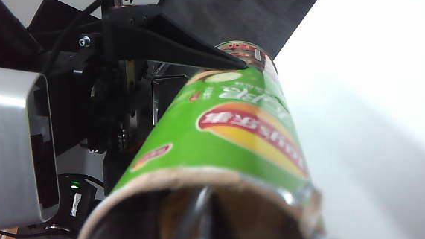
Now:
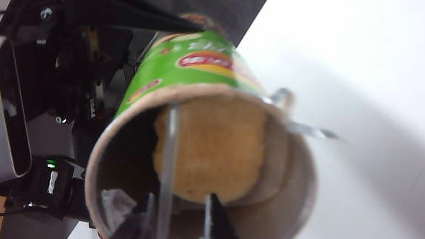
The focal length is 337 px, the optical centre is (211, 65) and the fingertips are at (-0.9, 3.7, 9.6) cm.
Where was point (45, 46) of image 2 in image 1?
[81, 76]
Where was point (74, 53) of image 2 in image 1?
[109, 83]
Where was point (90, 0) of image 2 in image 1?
[130, 33]
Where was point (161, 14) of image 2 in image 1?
[203, 49]
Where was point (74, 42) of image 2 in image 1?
[110, 71]
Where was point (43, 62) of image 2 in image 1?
[79, 92]
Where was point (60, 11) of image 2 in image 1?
[99, 40]
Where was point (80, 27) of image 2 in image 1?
[117, 58]
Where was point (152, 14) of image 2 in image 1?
[194, 49]
